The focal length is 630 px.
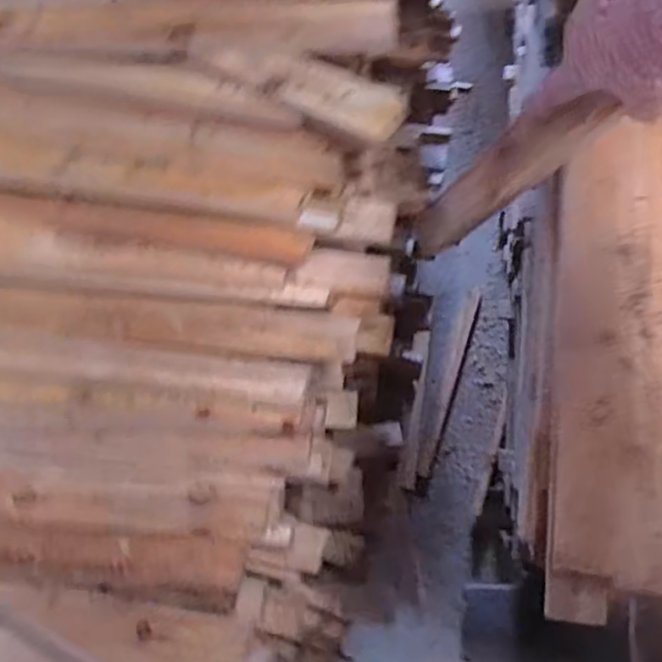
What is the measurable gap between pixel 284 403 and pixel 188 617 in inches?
11.24

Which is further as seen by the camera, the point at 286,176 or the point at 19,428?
the point at 19,428

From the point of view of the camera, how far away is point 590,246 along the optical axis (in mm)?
482

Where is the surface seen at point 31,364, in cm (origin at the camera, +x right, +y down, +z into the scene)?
(-28.9, 2.6, 68.3)

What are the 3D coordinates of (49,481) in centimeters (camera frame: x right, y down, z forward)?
(-27.2, 14.2, 69.9)

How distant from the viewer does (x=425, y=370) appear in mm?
1686

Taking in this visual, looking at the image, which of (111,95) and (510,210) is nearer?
(111,95)

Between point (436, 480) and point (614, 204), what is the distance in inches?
48.87

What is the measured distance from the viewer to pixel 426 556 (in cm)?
159.5

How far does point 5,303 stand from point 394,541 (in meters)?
1.148

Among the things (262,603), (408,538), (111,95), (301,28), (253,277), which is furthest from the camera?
(408,538)

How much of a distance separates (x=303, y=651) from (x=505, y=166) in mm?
698

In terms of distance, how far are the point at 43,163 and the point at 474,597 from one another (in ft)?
3.118

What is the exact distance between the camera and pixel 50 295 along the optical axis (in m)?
0.689

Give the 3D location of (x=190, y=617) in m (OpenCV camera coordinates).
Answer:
(-0.144, 0.305, 0.761)

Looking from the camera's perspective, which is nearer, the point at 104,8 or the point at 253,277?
the point at 104,8

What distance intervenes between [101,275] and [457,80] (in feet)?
3.372

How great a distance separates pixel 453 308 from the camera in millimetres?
1682

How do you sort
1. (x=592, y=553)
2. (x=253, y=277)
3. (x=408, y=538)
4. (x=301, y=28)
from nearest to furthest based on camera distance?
(x=592, y=553) → (x=301, y=28) → (x=253, y=277) → (x=408, y=538)

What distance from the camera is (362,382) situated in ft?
3.076

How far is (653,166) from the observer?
0.491 m

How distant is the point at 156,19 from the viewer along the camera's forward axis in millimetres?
536

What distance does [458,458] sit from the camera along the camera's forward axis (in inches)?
64.36
